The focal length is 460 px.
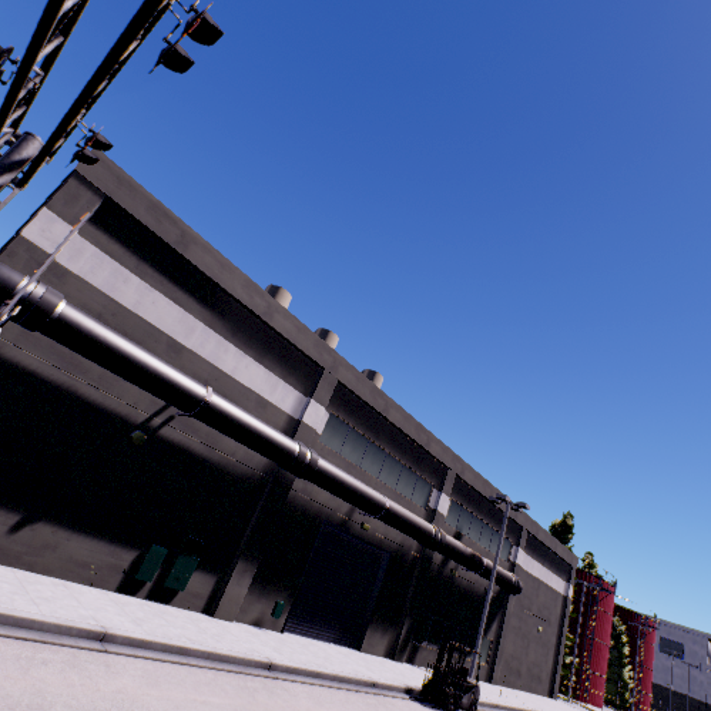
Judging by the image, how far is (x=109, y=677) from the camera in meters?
8.73

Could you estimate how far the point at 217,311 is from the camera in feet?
54.7

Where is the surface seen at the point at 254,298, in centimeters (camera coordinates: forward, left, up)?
(1745, 379, 215)

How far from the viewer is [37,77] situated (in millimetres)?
8492

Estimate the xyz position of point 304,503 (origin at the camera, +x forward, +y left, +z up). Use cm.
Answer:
(1910, 208, -617)

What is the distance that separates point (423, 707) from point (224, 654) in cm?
876

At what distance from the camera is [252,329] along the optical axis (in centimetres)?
1769

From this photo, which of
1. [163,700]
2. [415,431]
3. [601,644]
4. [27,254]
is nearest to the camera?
[163,700]

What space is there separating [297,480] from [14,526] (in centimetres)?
925

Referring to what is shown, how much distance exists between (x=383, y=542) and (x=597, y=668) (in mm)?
42968

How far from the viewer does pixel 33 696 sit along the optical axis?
23.2 ft

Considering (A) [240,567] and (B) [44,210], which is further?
(A) [240,567]

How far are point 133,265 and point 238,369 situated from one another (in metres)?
4.98

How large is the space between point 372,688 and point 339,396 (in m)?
10.9

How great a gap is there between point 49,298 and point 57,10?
756 centimetres

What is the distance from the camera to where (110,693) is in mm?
8124

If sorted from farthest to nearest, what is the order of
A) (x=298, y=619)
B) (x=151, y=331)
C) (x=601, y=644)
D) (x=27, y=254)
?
(x=601, y=644)
(x=298, y=619)
(x=151, y=331)
(x=27, y=254)

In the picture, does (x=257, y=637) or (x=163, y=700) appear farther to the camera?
(x=257, y=637)

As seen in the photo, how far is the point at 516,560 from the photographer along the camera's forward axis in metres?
31.7

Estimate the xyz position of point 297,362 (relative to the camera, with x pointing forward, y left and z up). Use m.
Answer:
(19.12, 2.38, -0.31)

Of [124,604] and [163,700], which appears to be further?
[124,604]

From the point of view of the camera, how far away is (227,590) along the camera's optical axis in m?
16.3

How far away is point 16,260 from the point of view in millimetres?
12435
